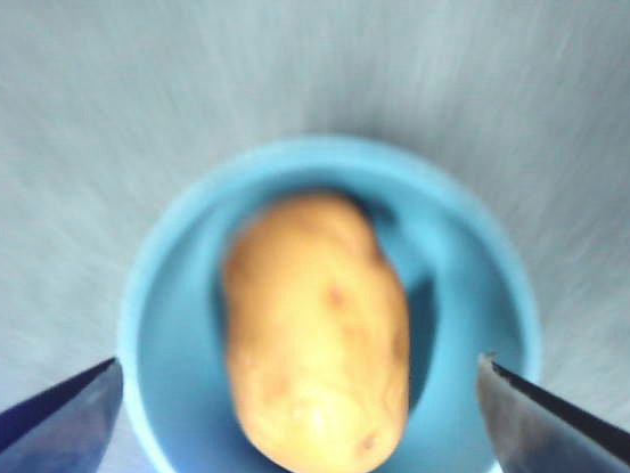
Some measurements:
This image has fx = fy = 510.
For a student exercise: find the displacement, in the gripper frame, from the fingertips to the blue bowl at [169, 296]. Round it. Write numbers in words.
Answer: Left: five centimetres, then up: zero centimetres, then forward: four centimetres.
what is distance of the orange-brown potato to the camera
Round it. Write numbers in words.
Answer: Fourteen centimetres.
